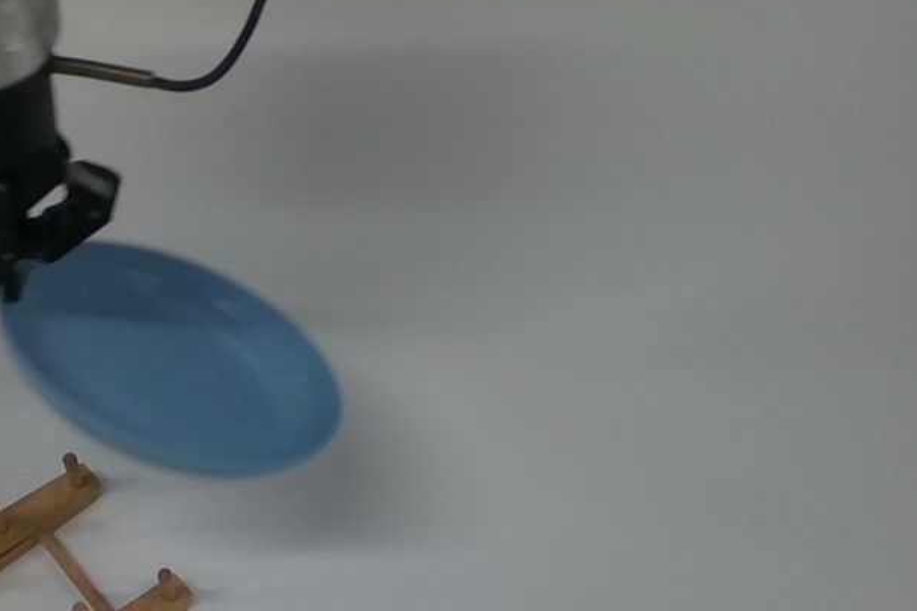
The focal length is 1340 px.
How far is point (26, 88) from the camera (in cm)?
57.2
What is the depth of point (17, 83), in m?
0.57
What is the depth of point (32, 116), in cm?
58.7
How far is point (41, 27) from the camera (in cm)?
54.6
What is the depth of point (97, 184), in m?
0.64
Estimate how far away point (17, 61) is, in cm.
54.6
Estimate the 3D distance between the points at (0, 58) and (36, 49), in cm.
1.8
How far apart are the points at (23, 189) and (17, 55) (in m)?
0.10
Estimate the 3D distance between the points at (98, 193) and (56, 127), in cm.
4.0
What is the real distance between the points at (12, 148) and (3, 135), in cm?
1.0
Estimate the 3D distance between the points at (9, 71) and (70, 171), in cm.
9.3
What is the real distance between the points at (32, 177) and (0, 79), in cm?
8.9
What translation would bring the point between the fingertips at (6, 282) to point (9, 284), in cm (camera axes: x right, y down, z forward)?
0.6, 0.2, -1.8
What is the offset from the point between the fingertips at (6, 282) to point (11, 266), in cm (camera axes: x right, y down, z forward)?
1.0, -0.6, -3.2
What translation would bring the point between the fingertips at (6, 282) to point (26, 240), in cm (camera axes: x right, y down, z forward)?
2.1, -1.7, -4.5
